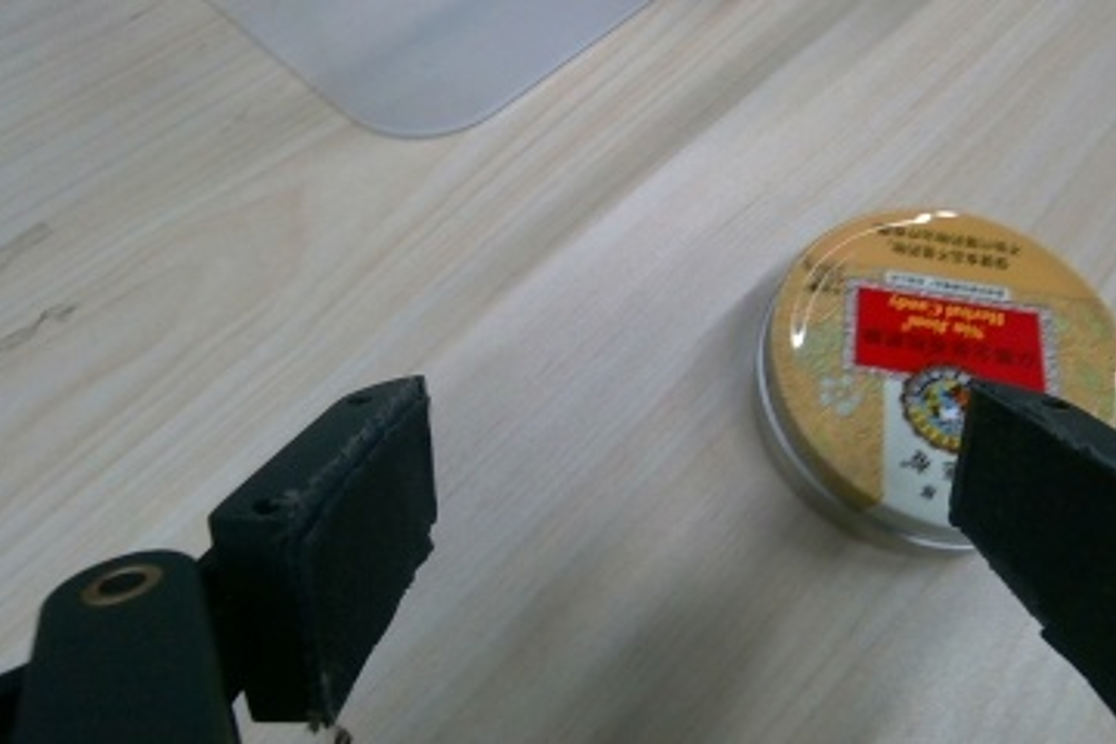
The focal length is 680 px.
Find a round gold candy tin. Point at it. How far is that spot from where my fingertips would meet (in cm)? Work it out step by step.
Where the fingertips would meet: at (693, 417), depth: about 11.4 cm
Round gold candy tin: at (925, 302), depth: about 13.4 cm
Ahead = object depth - fingertip depth = 13.4 - 11.4 = 2.0 cm
Right of the fingertips: about 4.8 cm
Down from the fingertips: about -2.2 cm
Distance = sqrt(ahead^2 + right^2 + down^2) = sqrt(2.0^2 + 4.8^2 + (-2.2)^2) = 5.6 cm
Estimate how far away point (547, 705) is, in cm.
12.6
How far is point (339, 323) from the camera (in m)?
0.158
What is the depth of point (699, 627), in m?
0.131
